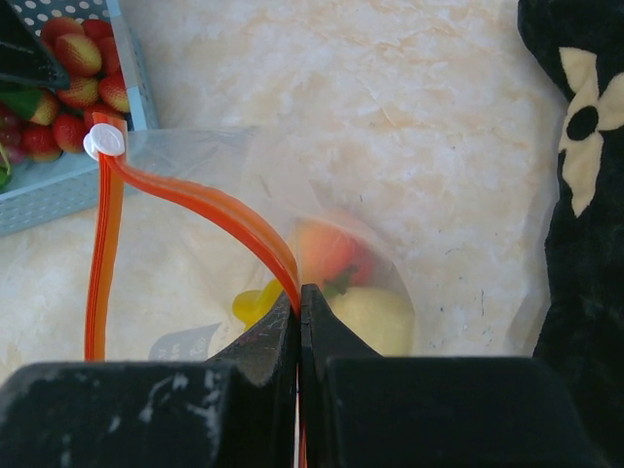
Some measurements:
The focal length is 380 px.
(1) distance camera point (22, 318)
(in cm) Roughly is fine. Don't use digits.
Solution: thirty-eight centimetres
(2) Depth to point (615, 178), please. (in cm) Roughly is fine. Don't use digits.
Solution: twenty-eight centimetres
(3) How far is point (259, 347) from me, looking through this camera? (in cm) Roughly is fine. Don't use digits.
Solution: eight centimetres
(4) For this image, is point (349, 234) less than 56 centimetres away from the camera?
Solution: yes
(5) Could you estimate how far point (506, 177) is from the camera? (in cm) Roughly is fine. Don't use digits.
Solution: thirty-eight centimetres
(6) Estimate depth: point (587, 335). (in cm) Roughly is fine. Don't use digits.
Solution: twenty-nine centimetres
